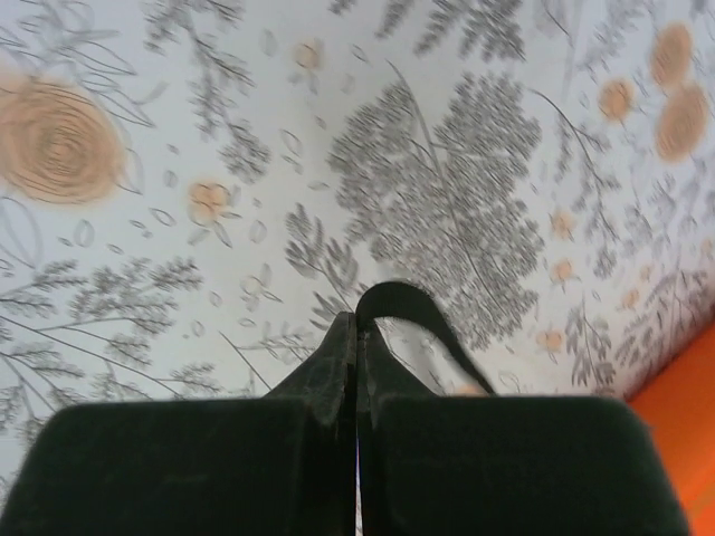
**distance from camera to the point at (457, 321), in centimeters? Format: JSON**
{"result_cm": 23.7}

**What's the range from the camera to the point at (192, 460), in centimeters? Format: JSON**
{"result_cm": 3.1}

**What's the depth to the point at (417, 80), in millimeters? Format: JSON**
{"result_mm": 183}

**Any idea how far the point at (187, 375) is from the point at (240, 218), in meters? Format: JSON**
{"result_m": 0.075}

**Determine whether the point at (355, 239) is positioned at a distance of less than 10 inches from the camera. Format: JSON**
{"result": true}

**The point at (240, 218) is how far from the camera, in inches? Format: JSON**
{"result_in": 7.0}

